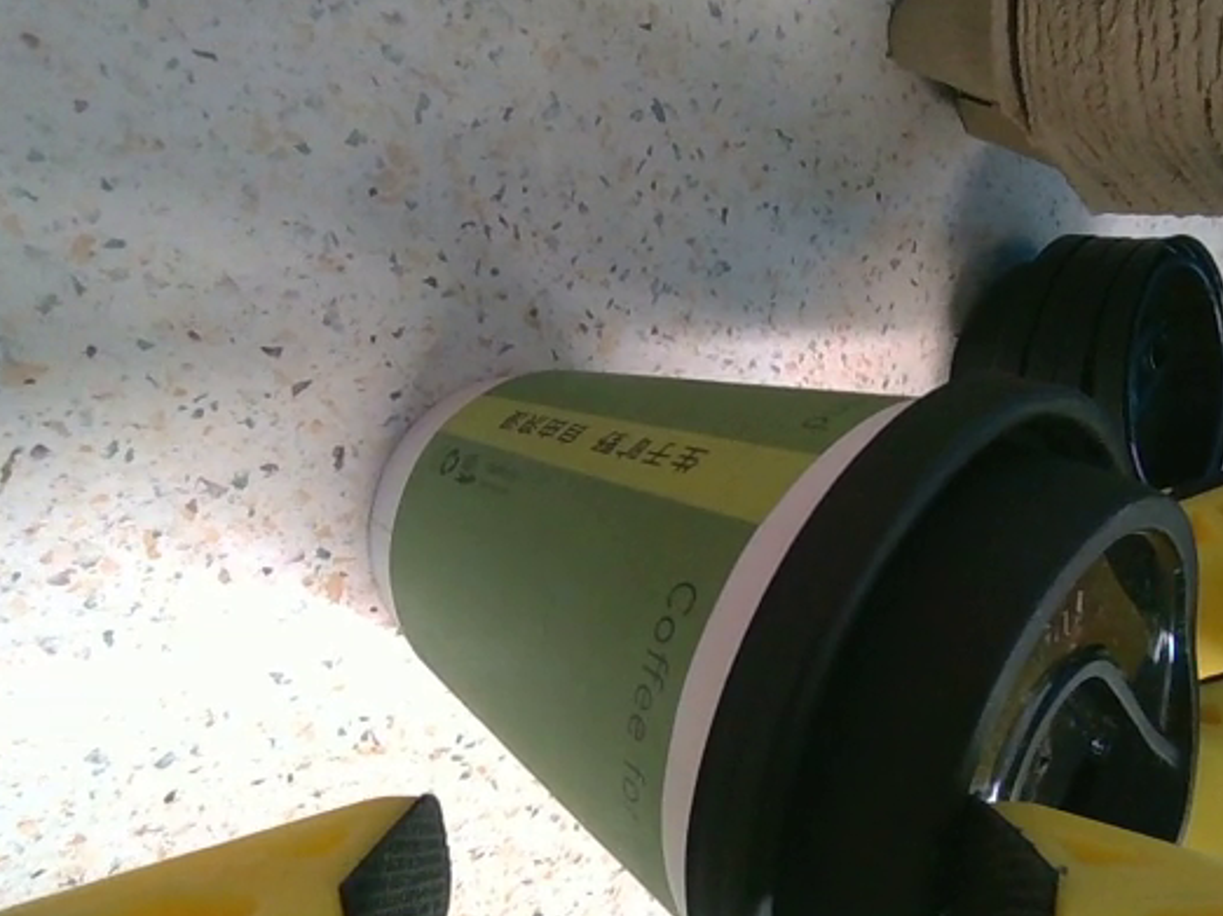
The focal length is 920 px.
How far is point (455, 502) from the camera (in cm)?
14.3
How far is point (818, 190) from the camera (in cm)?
23.1
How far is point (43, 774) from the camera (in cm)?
14.1
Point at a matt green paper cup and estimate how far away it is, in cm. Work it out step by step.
Pixel: (673, 582)
Opposite edges: (589, 828), (1079, 399)
Size in the image = sqrt((1079 - 589)**2 + (828 - 399)**2) = 651 px
Physical size ~ 7.9 cm
Distance from the camera = focal length * physical size / size in the image = 920 * 7.9 / 651 = 11.2 cm
